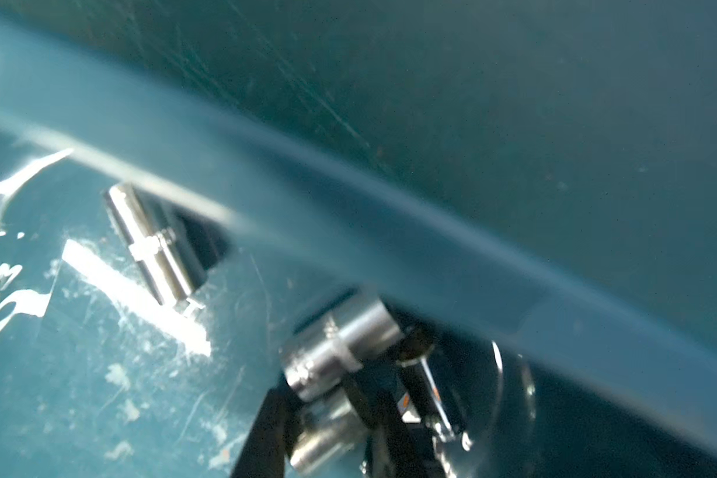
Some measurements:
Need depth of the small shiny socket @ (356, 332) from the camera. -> The small shiny socket @ (356, 332) sits about 3.3 inches away.
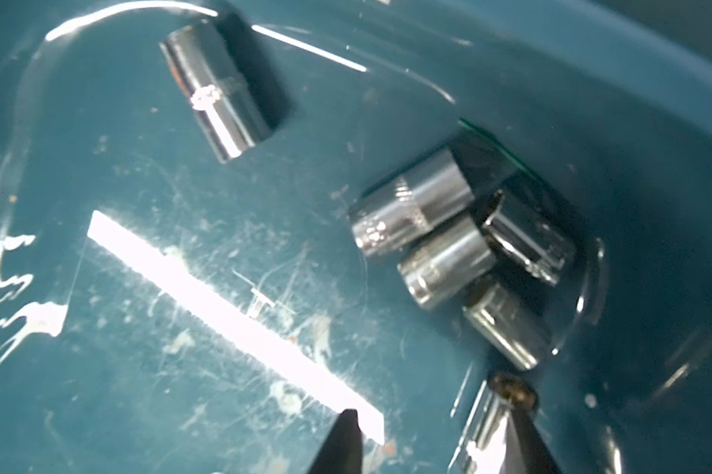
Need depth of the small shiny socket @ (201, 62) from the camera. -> The small shiny socket @ (201, 62) sits about 4.0 inches away.
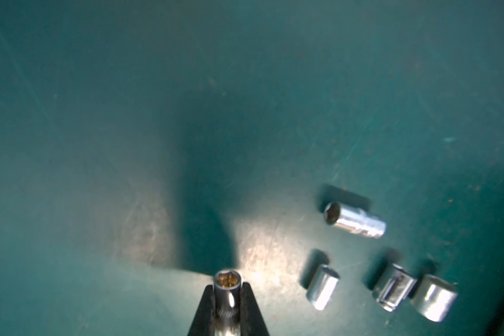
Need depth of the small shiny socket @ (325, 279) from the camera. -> The small shiny socket @ (325, 279) sits about 4.0 inches away.
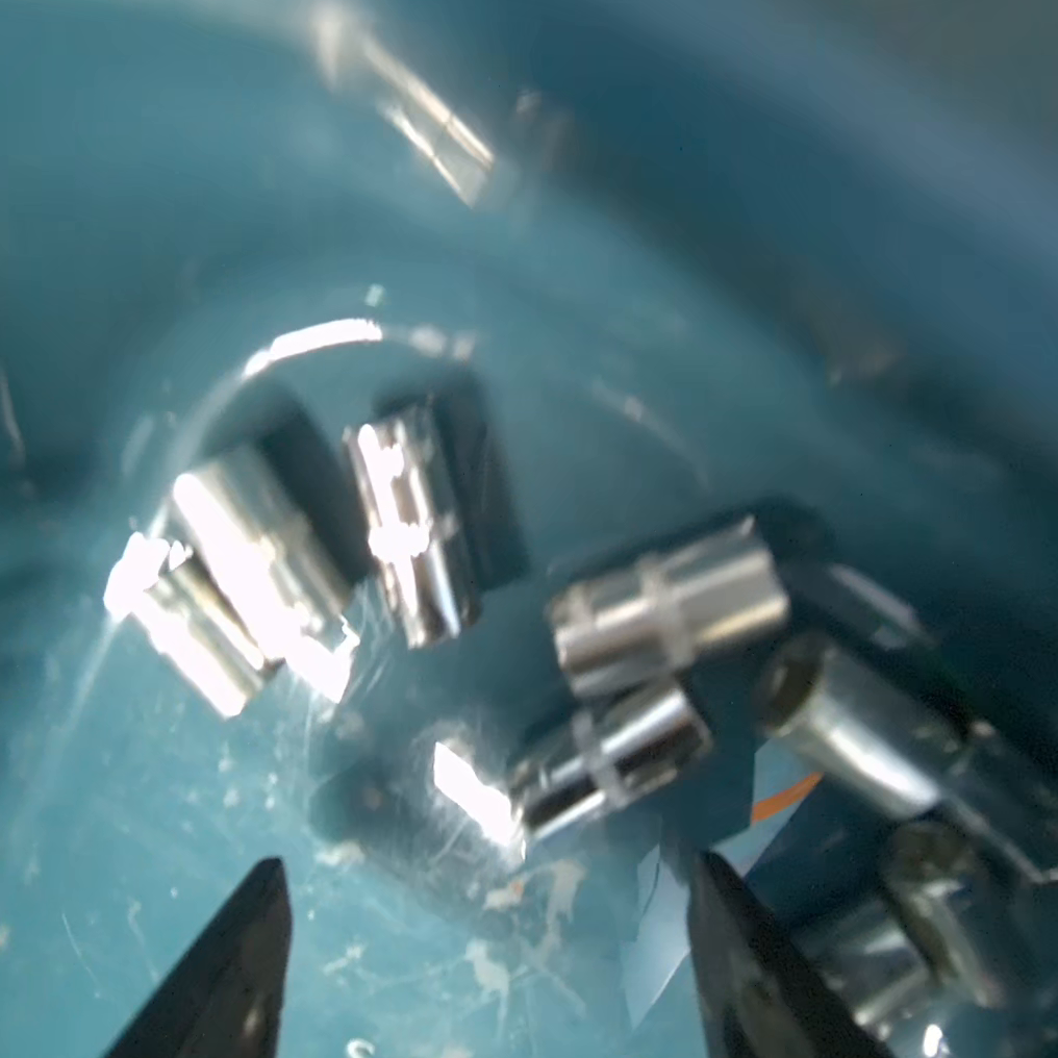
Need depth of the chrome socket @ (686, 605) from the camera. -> The chrome socket @ (686, 605) sits about 3.3 inches away.
